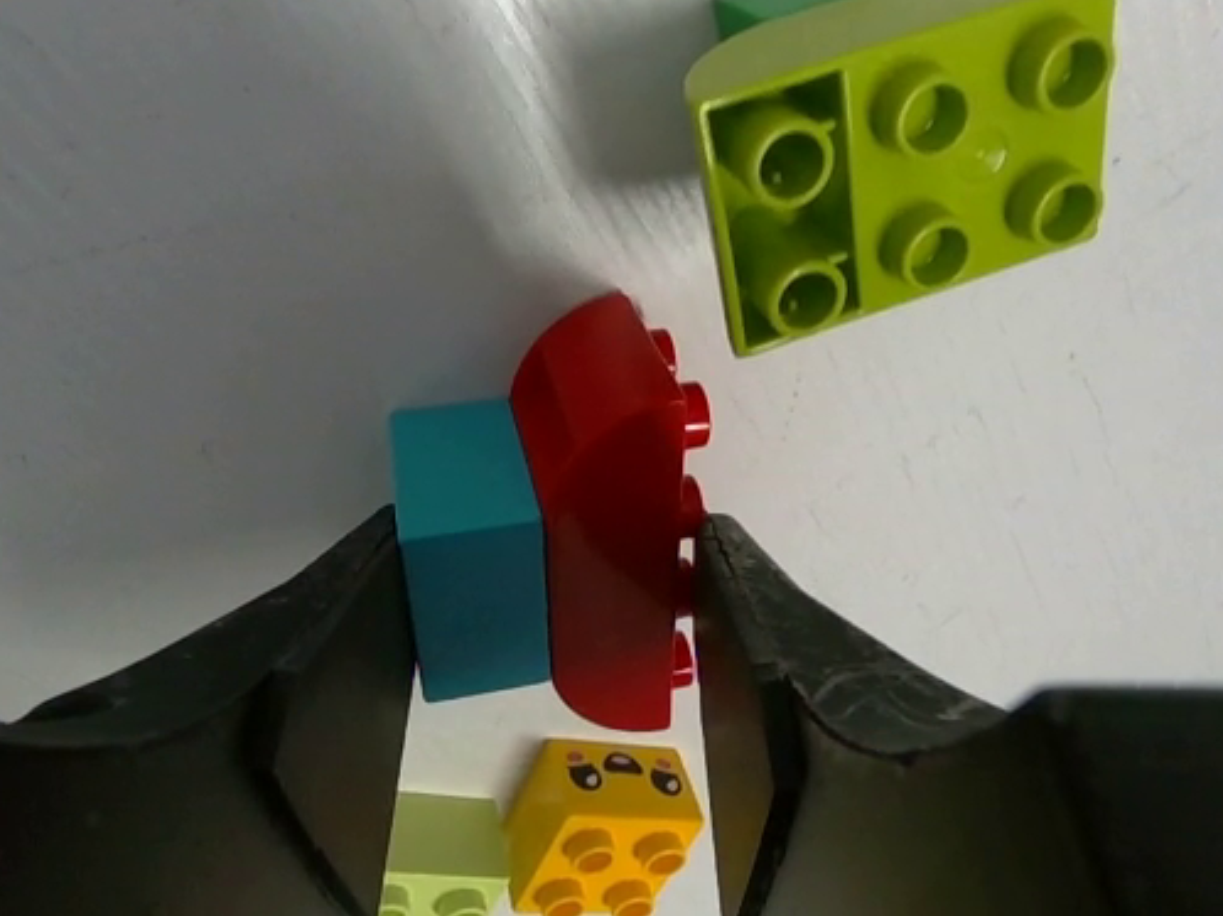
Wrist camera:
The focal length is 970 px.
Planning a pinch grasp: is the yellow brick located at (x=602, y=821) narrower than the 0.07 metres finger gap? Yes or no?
Yes.
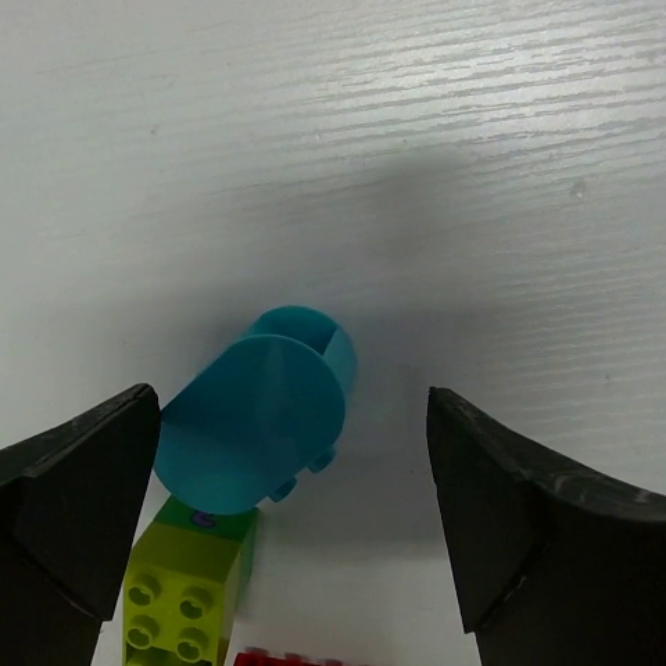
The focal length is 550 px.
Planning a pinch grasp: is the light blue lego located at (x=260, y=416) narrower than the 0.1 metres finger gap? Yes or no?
Yes.
